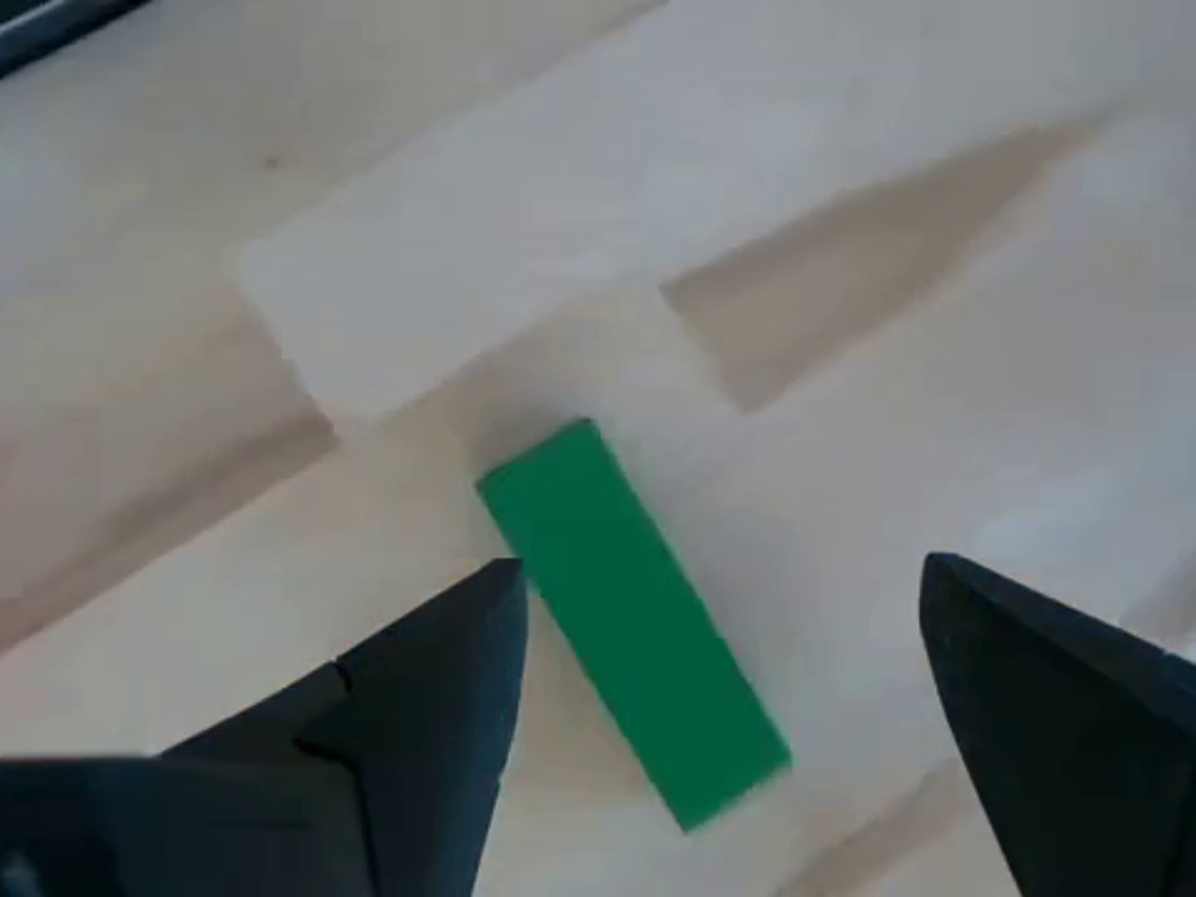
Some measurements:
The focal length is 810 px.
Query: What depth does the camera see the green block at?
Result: 14.9 centimeters.
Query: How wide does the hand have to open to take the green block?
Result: 2.4 centimeters.
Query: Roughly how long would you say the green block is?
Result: 7.6 centimeters.
